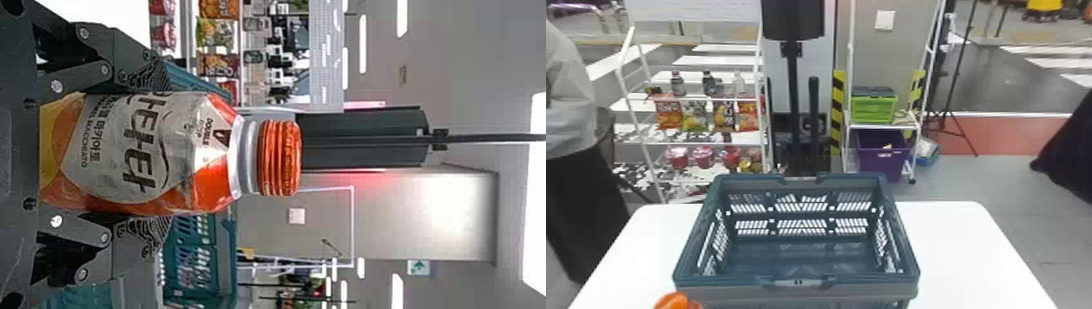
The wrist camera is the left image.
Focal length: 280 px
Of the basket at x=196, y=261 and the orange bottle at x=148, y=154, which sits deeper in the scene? the basket
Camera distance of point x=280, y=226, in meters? 2.310 meters
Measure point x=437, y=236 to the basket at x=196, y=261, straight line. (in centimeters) 219.8 centimeters
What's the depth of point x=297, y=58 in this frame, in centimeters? 639.3 centimeters
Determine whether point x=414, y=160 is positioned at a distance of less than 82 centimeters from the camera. no
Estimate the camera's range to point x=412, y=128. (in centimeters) 146.1 centimeters
